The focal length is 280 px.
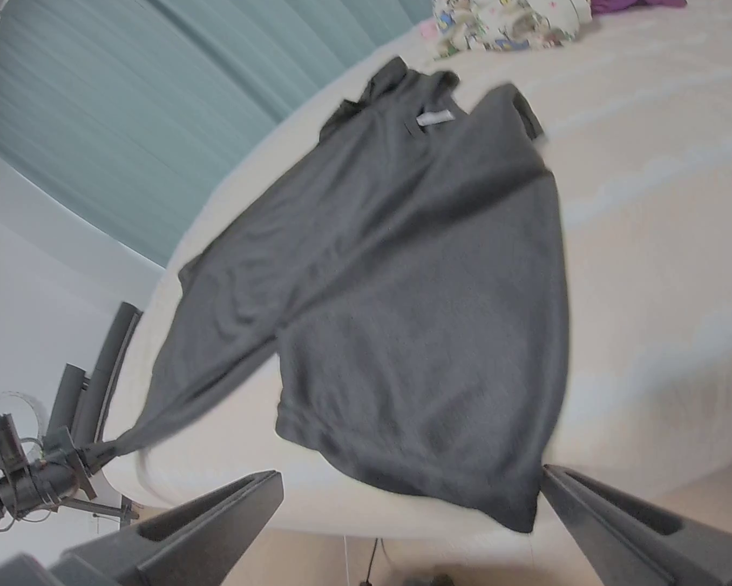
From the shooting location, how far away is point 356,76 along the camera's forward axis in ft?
2.490

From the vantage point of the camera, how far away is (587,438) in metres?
0.068

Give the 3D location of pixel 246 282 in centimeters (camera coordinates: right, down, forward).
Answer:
(-13.3, -1.4, 30.4)

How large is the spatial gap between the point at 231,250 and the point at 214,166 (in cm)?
170.8

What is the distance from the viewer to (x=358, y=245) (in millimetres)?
170

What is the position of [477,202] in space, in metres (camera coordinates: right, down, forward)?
(0.056, -0.047, 0.135)

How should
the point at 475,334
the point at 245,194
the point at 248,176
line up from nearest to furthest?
the point at 475,334, the point at 245,194, the point at 248,176

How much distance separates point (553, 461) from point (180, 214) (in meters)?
2.496

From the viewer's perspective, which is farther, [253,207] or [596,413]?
[253,207]

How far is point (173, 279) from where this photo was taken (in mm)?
784

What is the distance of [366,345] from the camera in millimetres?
134

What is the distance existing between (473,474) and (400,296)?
0.282 ft

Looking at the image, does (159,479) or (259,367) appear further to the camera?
(159,479)

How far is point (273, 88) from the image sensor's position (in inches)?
53.60

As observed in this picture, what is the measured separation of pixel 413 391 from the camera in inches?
4.17

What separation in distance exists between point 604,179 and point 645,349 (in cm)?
8.7

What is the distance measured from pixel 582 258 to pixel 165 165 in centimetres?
229.8

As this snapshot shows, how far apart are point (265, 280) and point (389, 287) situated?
0.165m

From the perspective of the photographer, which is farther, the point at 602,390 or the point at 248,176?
the point at 248,176

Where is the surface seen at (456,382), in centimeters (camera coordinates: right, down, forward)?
(3.4, 3.3, 9.8)

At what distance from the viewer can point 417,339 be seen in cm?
11.6

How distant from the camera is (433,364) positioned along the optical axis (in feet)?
0.349

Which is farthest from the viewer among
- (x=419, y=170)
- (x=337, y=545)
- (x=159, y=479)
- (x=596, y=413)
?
(x=337, y=545)
